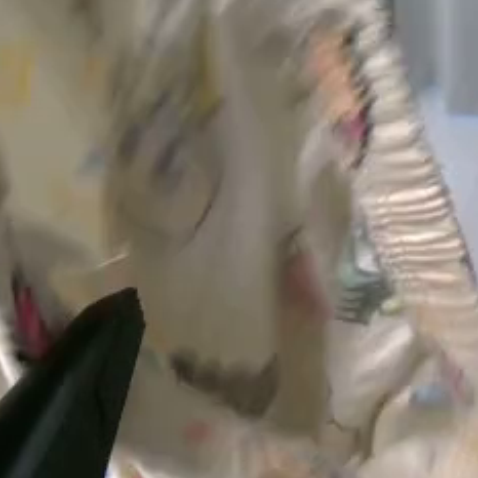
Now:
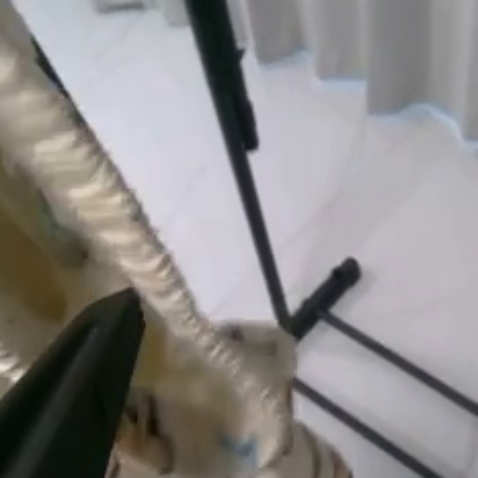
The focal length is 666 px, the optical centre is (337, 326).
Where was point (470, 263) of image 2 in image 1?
out of view
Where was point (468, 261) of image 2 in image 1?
out of view
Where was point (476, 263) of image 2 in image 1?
out of view
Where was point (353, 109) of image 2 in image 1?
out of view
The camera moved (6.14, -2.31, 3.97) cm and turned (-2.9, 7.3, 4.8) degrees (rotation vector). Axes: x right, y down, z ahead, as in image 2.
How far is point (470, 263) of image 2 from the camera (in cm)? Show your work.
Same point in image 1: out of view, so can't triangulate
Estimated depth ≈ 131.0 cm
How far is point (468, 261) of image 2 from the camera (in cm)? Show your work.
Same point in image 1: out of view, so can't triangulate
Estimated depth ≈ 131.4 cm
